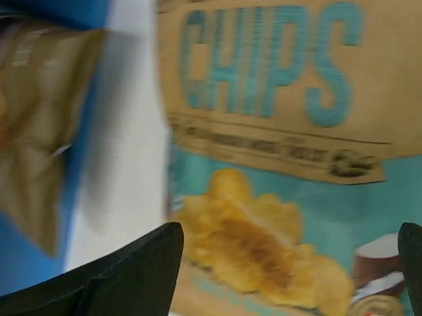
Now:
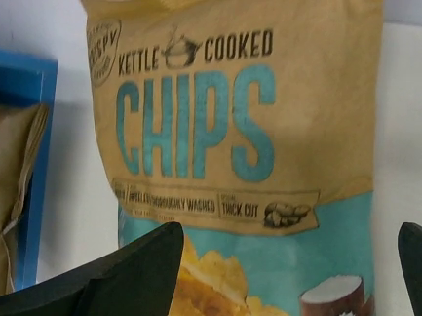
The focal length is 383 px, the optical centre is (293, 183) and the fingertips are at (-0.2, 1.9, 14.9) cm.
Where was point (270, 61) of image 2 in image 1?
out of view
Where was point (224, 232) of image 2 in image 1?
[286, 176]
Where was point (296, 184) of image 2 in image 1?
[369, 134]
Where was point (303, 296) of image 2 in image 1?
[358, 249]
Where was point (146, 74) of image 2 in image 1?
[219, 4]
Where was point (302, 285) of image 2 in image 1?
[359, 238]
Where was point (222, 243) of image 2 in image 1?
[282, 186]
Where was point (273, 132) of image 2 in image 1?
[353, 76]
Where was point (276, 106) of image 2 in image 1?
[359, 49]
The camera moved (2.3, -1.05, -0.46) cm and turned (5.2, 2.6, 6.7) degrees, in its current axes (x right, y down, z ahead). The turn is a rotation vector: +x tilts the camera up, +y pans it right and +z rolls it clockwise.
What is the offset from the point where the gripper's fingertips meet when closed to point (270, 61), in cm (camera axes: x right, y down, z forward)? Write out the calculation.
Match in image 1: out of view, so can't triangulate
Depth ≈ 17.9 cm
Right of the camera = (x − centre x) × depth ÷ focal length = (270 − 293) × 17.9 ÷ 383 = -1.1 cm
Down from the camera = (y − centre y) × depth ÷ focal length = (61 − 183) × 17.9 ÷ 383 = -5.7 cm
From the fingertips = (right, down, depth) − fingertips = (-1.1, -5.7, 17.9) − (-0.2, 1.9, 14.9) = (-0.9, -7.6, 3.0) cm
Would closing now pinch that exact spot? no
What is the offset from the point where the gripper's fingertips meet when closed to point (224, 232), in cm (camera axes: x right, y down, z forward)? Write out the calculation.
Match in image 1: (286, 176)
Lens distortion: small
Corrected for the turn = (286, 176) rotated by (-5.2, -2.6, -6.7) degrees = (270, 213)
Shift in x = 270 − 224 = 46 px
Pixels from centre = 270 − 293 = -23 px
Depth = (focal length × move right − pixels from centre × move ahead) ÷ shift = (383 × 2.3 − (-23) × (-0.46)) ÷ 46 = (880.9 − 10.58) ÷ 46 = 870.32 ÷ 46 = 18.9 cm
Right of the camera = (x − centre x) × depth ÷ focal length = (224 − 293) × 18.9 ÷ 383 = -3.4 cm
Down from the camera = (y − centre y) × depth ÷ focal length = (232 − 183) × 18.9 ÷ 383 = 2.4 cm
From the fingertips = (right, down, depth) − fingertips = (-3.4, 2.4, 18.9) − (-0.2, 1.9, 14.9) = (-3.2, 0.5, 4.0) cm
Would closing now pinch that exact spot? no
